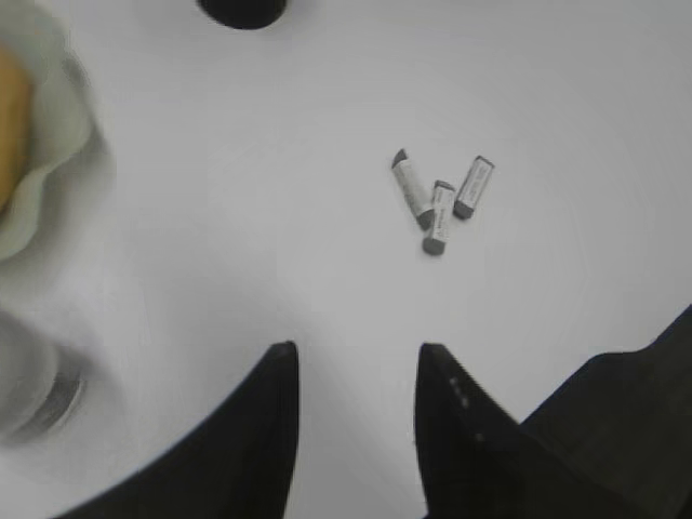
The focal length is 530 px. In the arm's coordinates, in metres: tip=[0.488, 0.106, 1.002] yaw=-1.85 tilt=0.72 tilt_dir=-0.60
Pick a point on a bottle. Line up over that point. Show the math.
Bottle: at (41, 383)
Where the gripper would land: (252, 399)
Offset right in the picture: about -0.096 m
Offset up in the picture: about 0.004 m
Picture right, in the arm's axes = (cos(yaw), sin(yaw)) = (cos(-1.85), sin(-1.85)) = (-0.276, -0.961)
Picture up, in the arm's axes = (-sin(yaw), cos(yaw)) = (0.961, -0.276)
Move = offset right * picture right + offset up * picture up = -0.096 * (-0.276, -0.961) + 0.004 * (0.961, -0.276) = (0.030, 0.091) m
Goal = tip + move = (0.488, 0.106) + (0.030, 0.091) = (0.518, 0.197) m
Distance to move = sqrt(0.030^2 + 0.091^2) = 0.096 m
Already lined up (within 0.02 m)? 0.096 >= 0.02, so no
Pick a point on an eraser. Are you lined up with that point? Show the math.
Eraser: at (481, 168)
Where the gripper would land: (252, 399)
Offset right in the picture: about 0.177 m
Offset up in the picture: about 0.185 m
Picture right, in the arm's axes = (cos(yaw), sin(yaw)) = (cos(-1.85), sin(-1.85)) = (-0.276, -0.961)
Picture up, in the arm's axes = (-sin(yaw), cos(yaw)) = (0.961, -0.276)
Move = offset right * picture right + offset up * picture up = 0.177 * (-0.276, -0.961) + 0.185 * (0.961, -0.276) = (0.129, -0.221) m
Goal = tip + move = (0.488, 0.106) + (0.129, -0.221) = (0.617, -0.115) m
Distance to move = sqrt(0.129^2 + (-0.221)^2) = 0.256 m
Lined up (within 0.02 m)? 0.256 >= 0.02, so no
